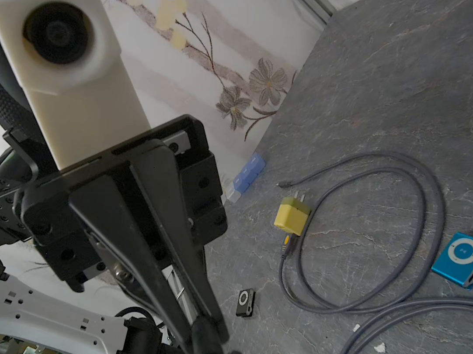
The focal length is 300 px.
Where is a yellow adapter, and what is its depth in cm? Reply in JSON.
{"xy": [293, 211], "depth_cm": 44.0}
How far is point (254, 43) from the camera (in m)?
0.732
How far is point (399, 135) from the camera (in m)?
0.378
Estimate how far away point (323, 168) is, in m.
0.469
